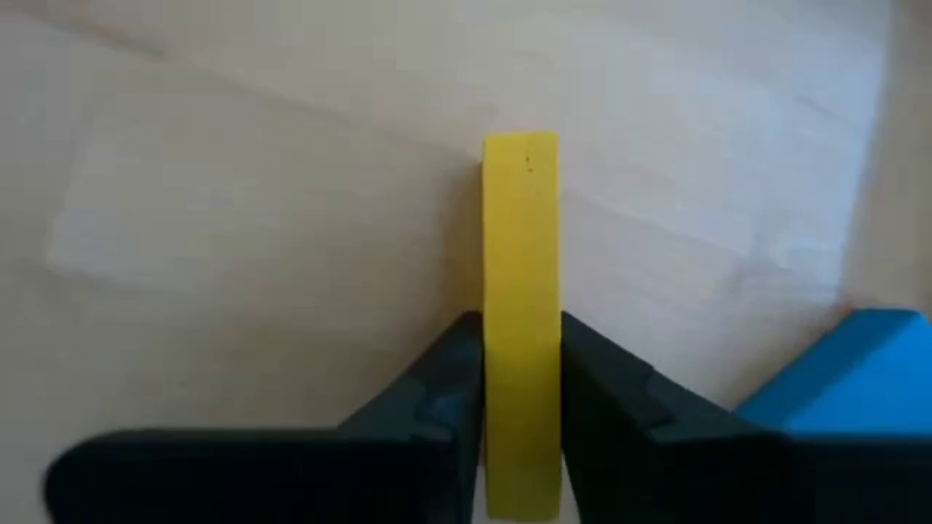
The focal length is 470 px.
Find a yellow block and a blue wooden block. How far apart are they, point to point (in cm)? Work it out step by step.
Yellow block: pixel (519, 157), depth ≈ 8.9 cm
Blue wooden block: pixel (852, 390), depth ≈ 11.1 cm
Gap in the image plane ≈ 9.7 cm
Depth gap = 11.1 − 8.9 = 2.2 cm
Total distance = √(gap in the image plane² + depth gap²) = √(9.7² + 2.2²) = 9.9 cm
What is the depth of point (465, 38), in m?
0.111
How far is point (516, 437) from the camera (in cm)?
8.6
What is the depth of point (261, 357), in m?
0.101
